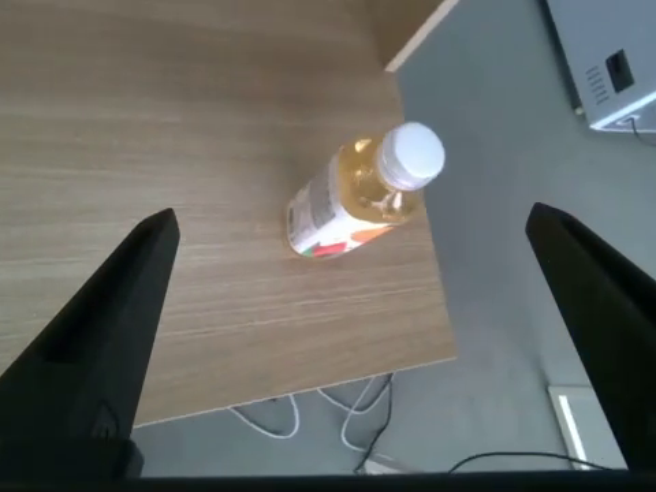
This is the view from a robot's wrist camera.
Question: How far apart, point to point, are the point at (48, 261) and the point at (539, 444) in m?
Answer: ~1.48 meters

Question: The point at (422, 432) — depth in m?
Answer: It's 1.23 meters away.

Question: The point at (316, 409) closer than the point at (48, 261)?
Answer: No.

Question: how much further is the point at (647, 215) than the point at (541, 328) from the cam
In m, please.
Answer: Roughly 0.39 meters.

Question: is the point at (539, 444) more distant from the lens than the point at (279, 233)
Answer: Yes.

